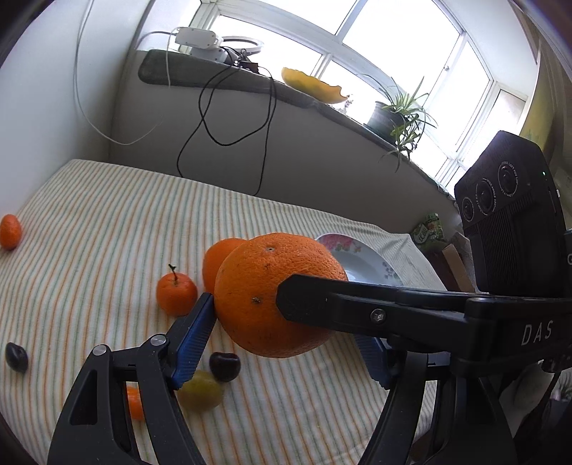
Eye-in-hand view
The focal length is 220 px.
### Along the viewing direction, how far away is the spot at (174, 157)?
Looks like 0.458 meters.

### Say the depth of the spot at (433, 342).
The depth is 0.041 meters.

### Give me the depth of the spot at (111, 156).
Maybe 0.399 meters.

